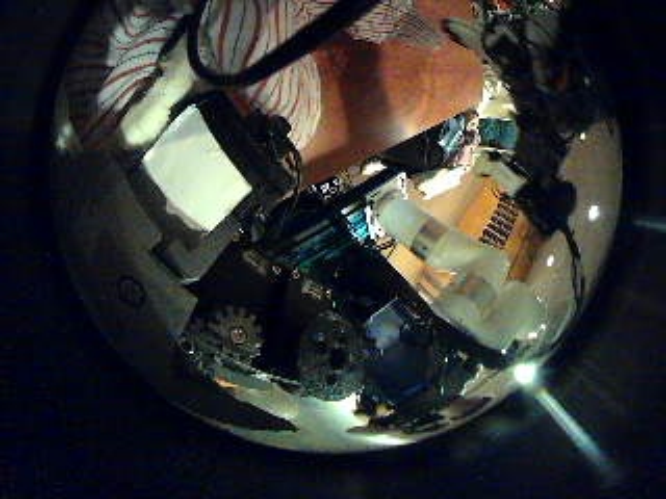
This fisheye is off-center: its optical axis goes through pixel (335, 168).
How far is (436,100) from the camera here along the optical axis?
280mm

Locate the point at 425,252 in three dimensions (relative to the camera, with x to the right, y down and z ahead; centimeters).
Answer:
(17.5, 16.4, 25.6)

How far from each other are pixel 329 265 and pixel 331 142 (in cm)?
33.9

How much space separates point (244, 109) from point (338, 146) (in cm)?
12.2

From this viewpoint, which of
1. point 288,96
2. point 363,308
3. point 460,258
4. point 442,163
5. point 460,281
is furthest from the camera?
point 442,163

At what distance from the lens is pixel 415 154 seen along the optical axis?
709 mm

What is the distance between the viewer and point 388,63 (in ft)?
0.656

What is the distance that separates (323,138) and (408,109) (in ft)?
0.545

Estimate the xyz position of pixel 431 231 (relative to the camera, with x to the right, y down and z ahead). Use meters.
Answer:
(0.188, 0.124, 0.265)

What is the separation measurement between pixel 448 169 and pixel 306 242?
2.284ft

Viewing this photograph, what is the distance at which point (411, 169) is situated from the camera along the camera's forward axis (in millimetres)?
791

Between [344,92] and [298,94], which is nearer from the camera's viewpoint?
[298,94]

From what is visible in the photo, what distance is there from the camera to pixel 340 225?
13.56 inches

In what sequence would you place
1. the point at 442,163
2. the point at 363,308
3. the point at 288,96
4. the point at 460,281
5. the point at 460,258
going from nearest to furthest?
the point at 288,96
the point at 460,281
the point at 460,258
the point at 363,308
the point at 442,163

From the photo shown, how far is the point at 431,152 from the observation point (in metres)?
0.686

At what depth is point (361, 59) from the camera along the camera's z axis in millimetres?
180

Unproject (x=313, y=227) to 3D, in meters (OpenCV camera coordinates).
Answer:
(-0.046, 0.122, 0.311)

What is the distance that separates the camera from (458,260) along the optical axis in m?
0.203

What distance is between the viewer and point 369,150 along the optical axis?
0.238m

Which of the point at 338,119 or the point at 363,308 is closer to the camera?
the point at 338,119

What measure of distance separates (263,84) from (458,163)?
824mm

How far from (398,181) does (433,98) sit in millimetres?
211

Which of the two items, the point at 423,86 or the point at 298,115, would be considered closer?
the point at 298,115
